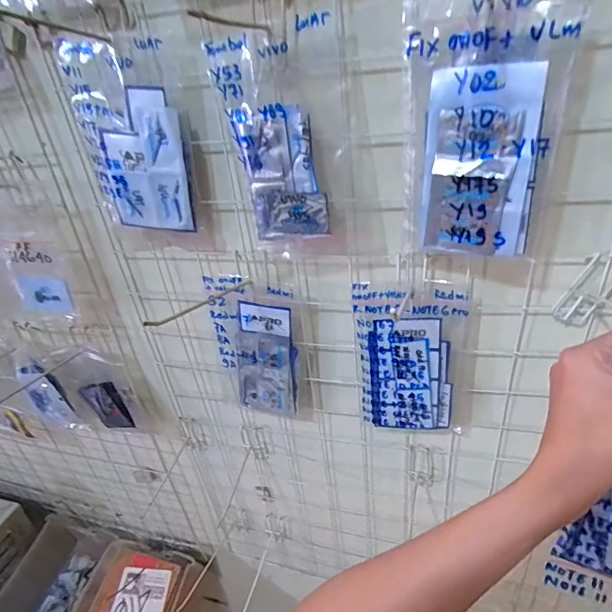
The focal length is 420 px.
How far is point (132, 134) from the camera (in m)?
0.426
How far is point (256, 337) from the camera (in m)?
0.517
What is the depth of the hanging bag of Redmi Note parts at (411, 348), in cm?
48.9
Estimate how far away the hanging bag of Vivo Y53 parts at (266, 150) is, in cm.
39.3
